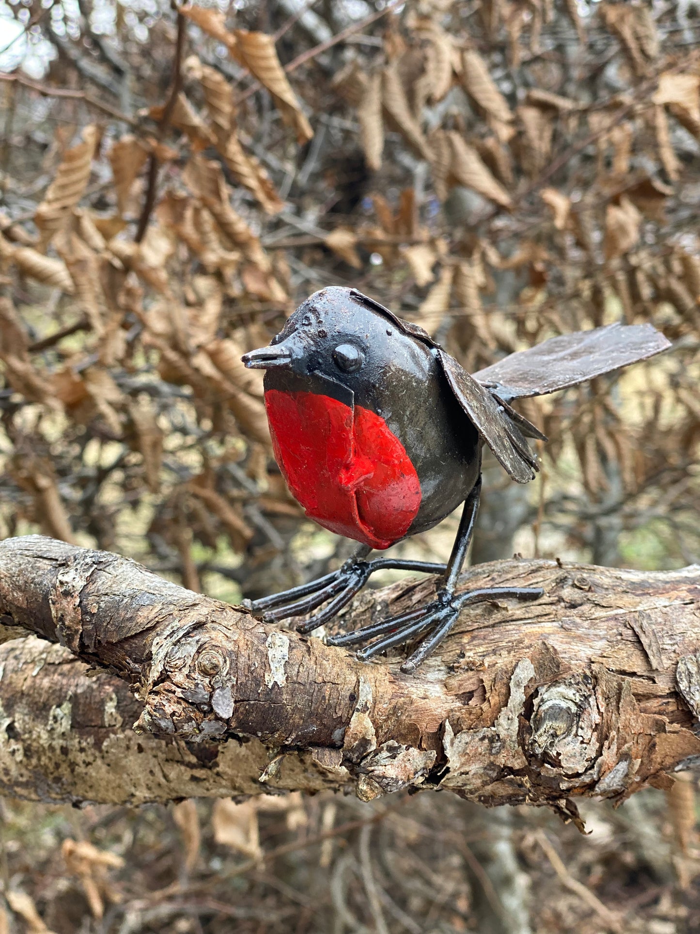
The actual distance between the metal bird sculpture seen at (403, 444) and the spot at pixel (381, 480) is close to 1.4 cm.
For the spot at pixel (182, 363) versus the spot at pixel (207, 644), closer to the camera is the spot at pixel (207, 644).
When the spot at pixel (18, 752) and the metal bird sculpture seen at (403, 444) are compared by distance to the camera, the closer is the metal bird sculpture seen at (403, 444).
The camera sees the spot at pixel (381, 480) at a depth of 37.1 cm.
